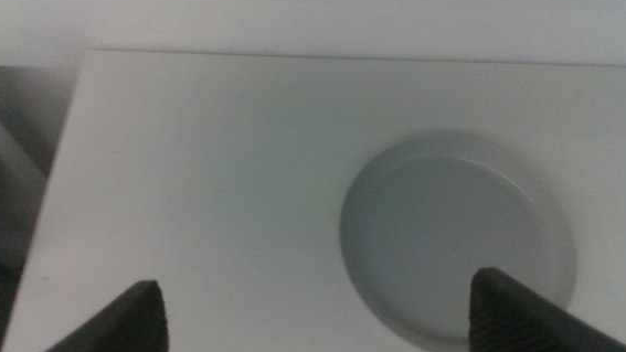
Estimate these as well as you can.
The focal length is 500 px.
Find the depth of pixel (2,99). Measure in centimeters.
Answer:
Somewhere near 56.0 centimeters.
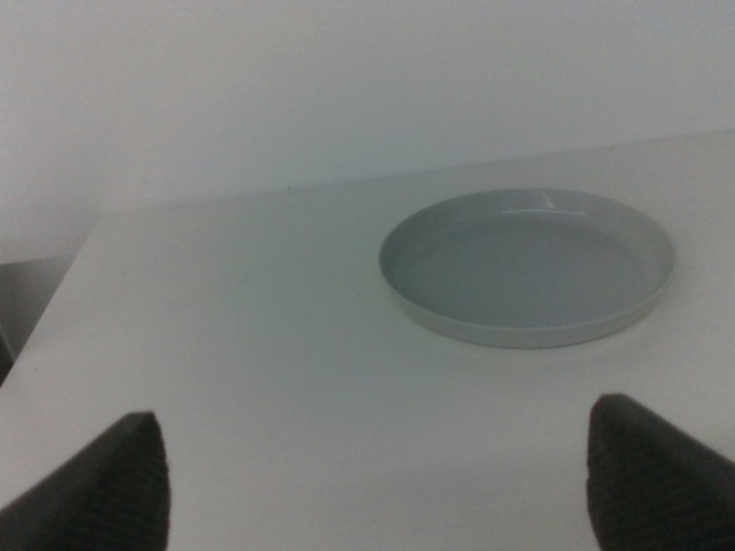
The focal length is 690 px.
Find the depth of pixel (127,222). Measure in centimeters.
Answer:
Somewhere near 62.8 centimeters.
